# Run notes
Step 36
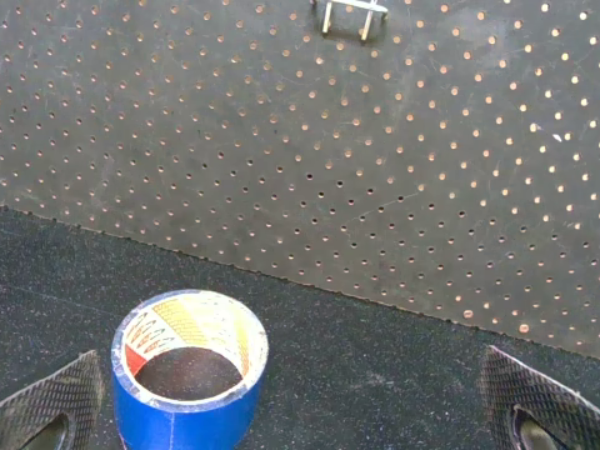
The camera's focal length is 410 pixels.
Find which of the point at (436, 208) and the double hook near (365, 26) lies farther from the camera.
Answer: The point at (436, 208).
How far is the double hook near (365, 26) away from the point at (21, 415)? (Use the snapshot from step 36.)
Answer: Approximately 290 millimetres.
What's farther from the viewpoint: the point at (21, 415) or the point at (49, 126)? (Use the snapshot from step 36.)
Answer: The point at (49, 126).
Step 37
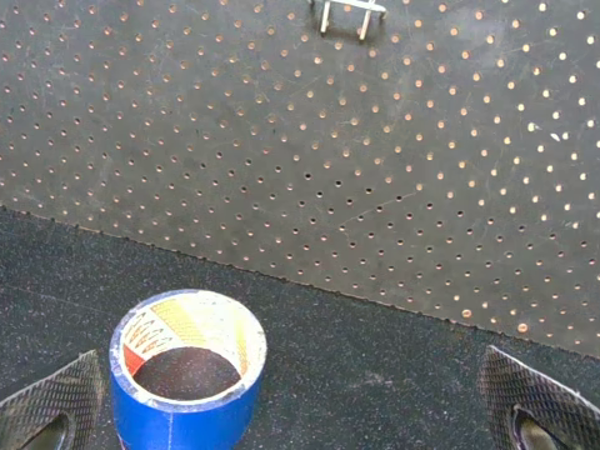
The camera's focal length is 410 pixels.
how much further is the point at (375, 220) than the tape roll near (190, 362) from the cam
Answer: Approximately 65 millimetres.
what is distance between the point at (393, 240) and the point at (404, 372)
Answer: Approximately 107 millimetres.
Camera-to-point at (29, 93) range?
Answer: Approximately 344 millimetres.
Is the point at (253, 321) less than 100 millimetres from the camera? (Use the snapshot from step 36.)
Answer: No.
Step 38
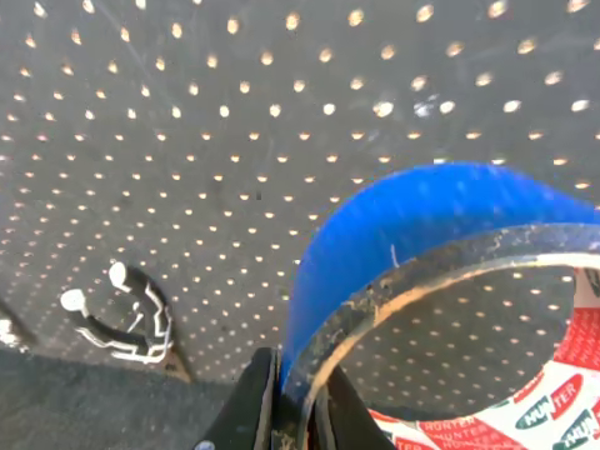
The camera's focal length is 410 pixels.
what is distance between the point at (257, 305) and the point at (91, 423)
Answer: Approximately 235 millimetres.
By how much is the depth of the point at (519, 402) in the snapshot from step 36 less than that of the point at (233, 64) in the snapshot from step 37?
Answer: 229 millimetres.
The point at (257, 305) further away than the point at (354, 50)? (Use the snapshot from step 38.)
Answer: Yes.
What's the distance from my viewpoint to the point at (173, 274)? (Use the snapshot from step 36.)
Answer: Approximately 359 millimetres.
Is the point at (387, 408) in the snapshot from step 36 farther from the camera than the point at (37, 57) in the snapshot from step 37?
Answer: No.
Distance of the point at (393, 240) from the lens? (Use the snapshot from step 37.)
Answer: Approximately 350 millimetres.
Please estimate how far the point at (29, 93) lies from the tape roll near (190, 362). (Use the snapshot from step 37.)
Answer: Approximately 268 millimetres.
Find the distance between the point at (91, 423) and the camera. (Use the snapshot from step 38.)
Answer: Approximately 391 millimetres.
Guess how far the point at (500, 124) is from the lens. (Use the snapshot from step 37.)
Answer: Approximately 302 millimetres.
